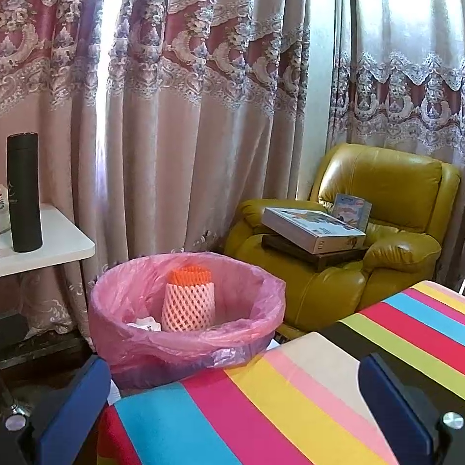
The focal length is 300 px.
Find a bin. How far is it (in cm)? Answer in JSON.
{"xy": [186, 348], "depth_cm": 27.0}
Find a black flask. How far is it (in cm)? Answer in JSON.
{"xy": [24, 193], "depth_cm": 44.3}
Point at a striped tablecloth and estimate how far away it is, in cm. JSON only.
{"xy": [333, 441], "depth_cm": 20.7}
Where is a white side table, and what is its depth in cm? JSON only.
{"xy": [59, 245], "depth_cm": 53.1}
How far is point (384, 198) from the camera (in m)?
1.400
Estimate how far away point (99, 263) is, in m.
1.052
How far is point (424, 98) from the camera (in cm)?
132.7
